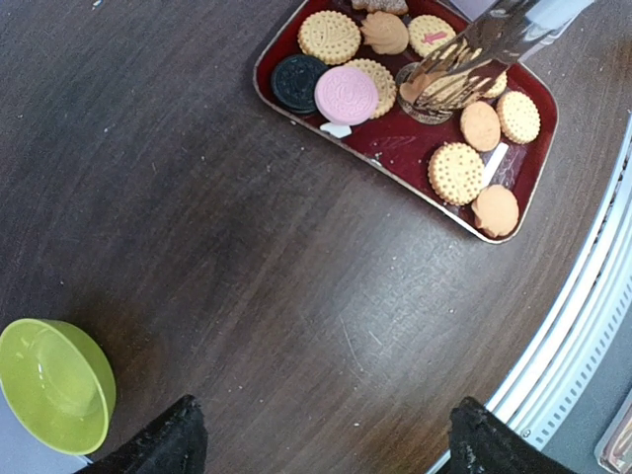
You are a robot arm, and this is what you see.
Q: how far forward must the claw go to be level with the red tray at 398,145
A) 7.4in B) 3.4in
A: A)
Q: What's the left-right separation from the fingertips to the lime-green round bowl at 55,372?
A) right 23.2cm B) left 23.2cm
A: B)
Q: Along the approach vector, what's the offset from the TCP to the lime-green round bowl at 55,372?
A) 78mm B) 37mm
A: A)
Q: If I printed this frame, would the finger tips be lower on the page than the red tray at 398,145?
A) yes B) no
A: A)
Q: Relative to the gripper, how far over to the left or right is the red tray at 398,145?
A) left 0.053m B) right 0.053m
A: B)
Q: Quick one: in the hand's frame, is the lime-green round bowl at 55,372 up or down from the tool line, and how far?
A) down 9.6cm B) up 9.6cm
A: A)
